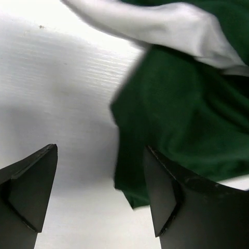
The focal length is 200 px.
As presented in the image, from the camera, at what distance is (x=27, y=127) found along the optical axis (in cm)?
15.4

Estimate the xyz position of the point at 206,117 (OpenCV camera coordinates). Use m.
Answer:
(0.066, -0.006, 0.169)

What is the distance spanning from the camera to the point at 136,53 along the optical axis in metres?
0.150

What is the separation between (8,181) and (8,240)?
0.080 feet

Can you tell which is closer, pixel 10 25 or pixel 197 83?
pixel 10 25

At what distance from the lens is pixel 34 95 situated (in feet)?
0.477

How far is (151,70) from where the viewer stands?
0.154m

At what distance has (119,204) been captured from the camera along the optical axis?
0.211 meters

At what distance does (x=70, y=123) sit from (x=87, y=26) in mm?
73

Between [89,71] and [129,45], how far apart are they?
0.111 feet

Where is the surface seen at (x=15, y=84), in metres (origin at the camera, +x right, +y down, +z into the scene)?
(-0.078, -0.028, 0.139)

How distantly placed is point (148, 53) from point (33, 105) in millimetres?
94

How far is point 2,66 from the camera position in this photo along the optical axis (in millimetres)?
132

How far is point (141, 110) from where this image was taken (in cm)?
16.4

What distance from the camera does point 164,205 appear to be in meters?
0.095

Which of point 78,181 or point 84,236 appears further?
point 84,236

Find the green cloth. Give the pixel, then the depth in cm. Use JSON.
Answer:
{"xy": [193, 119], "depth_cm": 17.2}

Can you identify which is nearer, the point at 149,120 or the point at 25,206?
the point at 25,206
